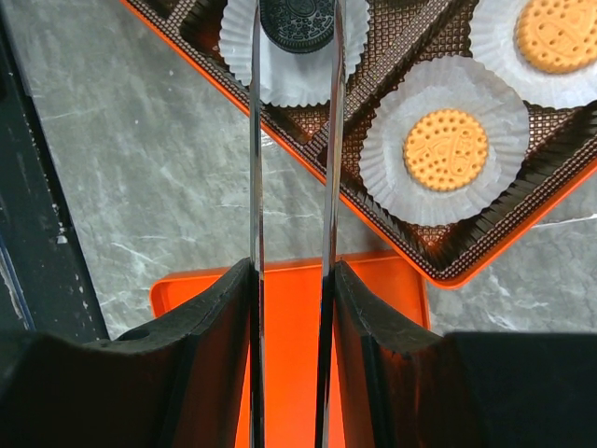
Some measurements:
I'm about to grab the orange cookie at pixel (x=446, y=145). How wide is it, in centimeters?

Looks like 4.7cm.

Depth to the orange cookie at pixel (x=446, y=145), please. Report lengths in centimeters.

Approximately 21.7cm.

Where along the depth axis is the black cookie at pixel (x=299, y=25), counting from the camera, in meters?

The camera is 0.194m from the black cookie at pixel (x=299, y=25).

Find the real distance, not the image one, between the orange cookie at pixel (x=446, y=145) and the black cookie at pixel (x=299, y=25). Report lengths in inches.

The distance is about 4.2in.

